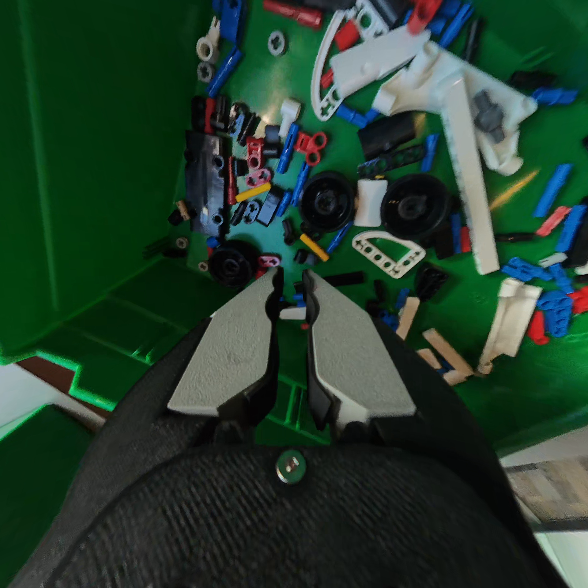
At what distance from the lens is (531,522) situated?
67.18 inches

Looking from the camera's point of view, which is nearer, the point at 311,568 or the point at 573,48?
the point at 311,568

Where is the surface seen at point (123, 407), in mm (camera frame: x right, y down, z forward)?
(-44, 29, 64)

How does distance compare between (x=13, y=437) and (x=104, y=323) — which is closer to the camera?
(x=104, y=323)

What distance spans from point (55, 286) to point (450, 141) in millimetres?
194

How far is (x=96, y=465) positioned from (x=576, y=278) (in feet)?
0.754

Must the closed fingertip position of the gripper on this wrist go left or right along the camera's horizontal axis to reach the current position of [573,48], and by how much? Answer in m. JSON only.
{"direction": "right", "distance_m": 0.099}

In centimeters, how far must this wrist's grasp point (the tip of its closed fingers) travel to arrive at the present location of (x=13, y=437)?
21.9

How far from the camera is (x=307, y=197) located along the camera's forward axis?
0.137m

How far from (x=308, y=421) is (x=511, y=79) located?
0.635ft

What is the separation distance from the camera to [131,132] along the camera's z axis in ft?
0.353

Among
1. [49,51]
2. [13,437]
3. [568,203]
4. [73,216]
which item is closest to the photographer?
[49,51]

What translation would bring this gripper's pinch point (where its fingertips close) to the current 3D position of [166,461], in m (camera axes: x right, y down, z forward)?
(-0.026, 0.050, -0.101)

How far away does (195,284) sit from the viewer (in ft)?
0.597

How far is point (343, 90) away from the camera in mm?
109

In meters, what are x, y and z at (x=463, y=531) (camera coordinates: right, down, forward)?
(0.029, 0.040, 0.042)

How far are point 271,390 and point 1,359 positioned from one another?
12.5cm

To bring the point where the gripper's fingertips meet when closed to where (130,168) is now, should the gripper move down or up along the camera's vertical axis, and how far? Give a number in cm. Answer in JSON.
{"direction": "up", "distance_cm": 4.4}

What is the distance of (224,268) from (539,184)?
0.595 ft

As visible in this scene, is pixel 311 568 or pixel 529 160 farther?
pixel 529 160

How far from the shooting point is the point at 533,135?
0.114 metres

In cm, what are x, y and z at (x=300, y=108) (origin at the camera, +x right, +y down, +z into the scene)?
(0.3, -9.3, 12.3)

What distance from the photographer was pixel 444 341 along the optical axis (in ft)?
0.579

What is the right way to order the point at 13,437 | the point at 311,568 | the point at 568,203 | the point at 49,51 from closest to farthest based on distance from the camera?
1. the point at 311,568
2. the point at 49,51
3. the point at 568,203
4. the point at 13,437

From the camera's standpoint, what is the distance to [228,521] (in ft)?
0.140

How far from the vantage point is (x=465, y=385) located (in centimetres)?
20.0

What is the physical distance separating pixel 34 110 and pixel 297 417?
170 mm
